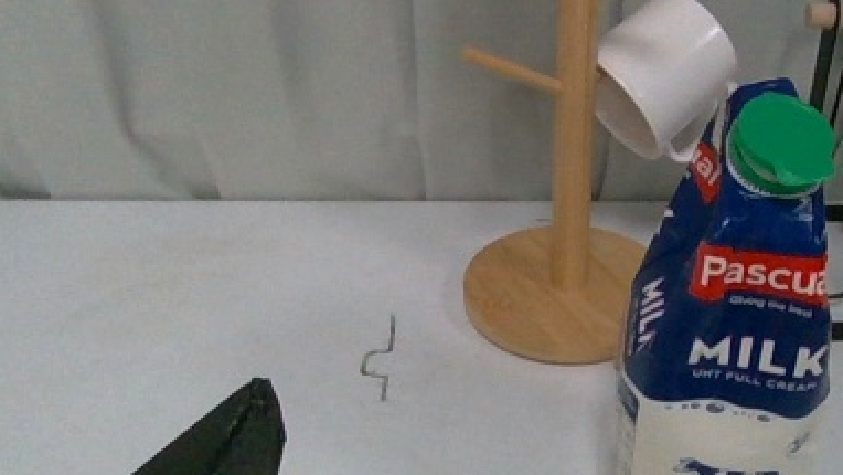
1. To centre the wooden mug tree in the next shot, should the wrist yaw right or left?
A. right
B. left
A.
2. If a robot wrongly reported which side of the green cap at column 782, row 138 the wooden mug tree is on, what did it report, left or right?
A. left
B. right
B.
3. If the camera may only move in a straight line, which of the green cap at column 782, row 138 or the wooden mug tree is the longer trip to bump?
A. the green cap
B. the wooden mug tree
B.
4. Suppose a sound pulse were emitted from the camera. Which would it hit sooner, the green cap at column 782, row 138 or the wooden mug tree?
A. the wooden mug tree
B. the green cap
B.
